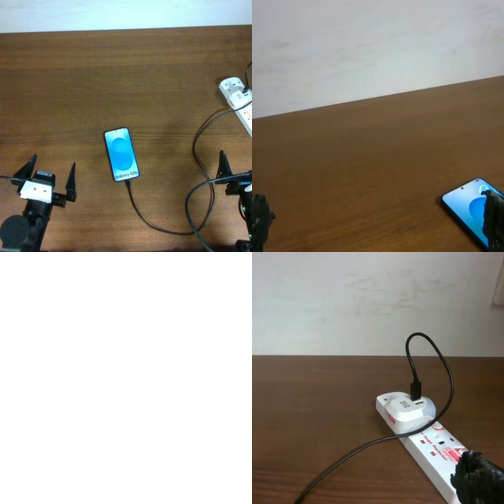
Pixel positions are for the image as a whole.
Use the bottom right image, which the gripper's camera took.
Whether the strip at pixel (x=427, y=442) is to the gripper's right. (Y/N)
Y
After going 290 mm forward, am I still short of the strip at pixel (x=427, y=442)? (Y/N)
N
